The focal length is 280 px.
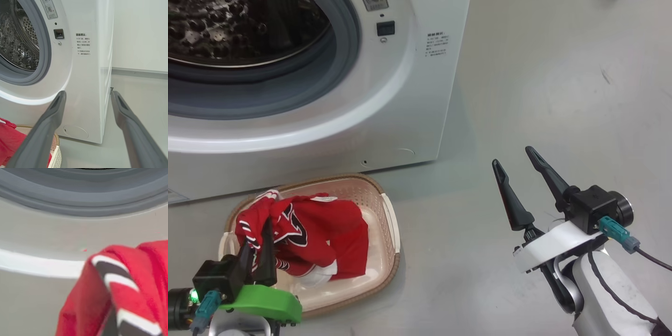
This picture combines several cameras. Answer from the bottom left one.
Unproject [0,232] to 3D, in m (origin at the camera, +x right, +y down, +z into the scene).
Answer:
(-0.084, -0.021, 0.327)

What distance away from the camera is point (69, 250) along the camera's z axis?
0.340m

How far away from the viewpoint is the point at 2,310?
39.9cm

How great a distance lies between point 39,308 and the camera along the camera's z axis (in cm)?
39.4

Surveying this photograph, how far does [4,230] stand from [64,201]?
2.99 inches

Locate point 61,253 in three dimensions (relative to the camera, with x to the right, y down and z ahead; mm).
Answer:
(-24, 2, 342)

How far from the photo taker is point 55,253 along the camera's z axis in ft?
1.125

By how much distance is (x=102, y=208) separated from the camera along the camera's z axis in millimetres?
293

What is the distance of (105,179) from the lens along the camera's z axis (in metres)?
0.301

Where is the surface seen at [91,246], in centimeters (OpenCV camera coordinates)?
(0.9, -0.6, 33.4)

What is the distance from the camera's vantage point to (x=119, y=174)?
301 millimetres

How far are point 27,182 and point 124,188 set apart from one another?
0.302 feet

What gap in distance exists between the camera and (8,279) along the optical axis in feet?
1.154

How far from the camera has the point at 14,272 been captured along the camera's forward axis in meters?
0.342

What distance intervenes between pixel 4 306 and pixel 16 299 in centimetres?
2.1
